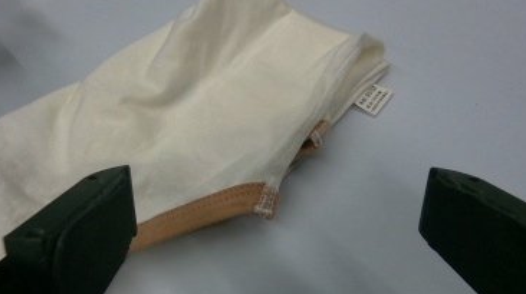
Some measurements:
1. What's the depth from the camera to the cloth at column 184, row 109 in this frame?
approx. 0.18 meters
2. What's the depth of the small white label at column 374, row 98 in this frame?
approx. 0.17 meters
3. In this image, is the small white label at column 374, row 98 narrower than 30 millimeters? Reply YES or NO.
YES
